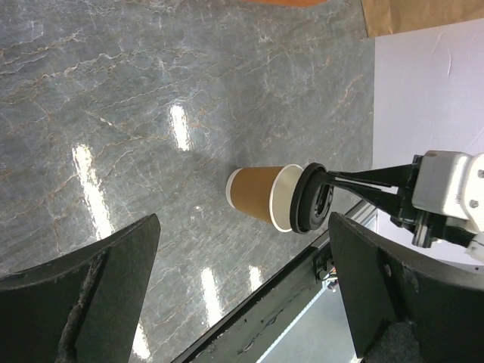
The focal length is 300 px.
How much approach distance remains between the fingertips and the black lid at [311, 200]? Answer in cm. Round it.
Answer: Something like 11 cm.
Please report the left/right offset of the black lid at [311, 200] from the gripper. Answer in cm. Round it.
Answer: About 7 cm right, I think.
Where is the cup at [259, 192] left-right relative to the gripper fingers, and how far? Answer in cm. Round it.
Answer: Should be 2 cm right.
